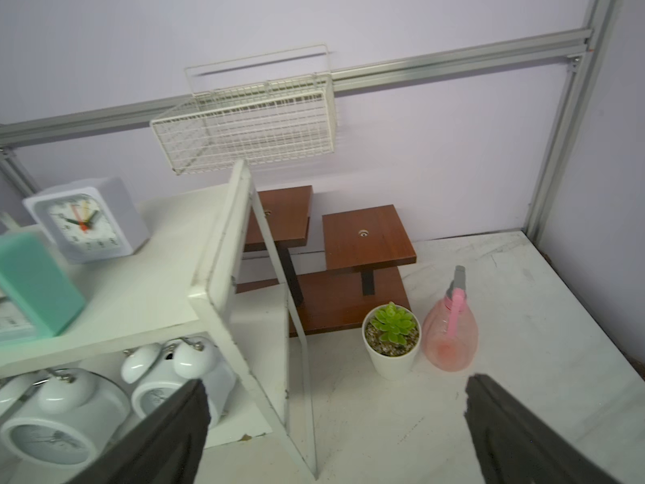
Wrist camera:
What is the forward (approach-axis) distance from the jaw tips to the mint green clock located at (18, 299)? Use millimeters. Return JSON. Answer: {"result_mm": 65}
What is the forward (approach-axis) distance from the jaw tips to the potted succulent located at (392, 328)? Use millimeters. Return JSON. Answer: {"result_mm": 246}
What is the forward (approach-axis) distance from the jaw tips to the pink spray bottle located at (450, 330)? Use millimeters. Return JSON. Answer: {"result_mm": 218}
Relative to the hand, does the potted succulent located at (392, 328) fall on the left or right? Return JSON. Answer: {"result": "right"}
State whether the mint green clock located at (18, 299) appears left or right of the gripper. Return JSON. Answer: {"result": "left"}
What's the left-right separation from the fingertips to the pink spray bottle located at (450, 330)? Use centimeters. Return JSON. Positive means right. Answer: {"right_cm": 15.7}
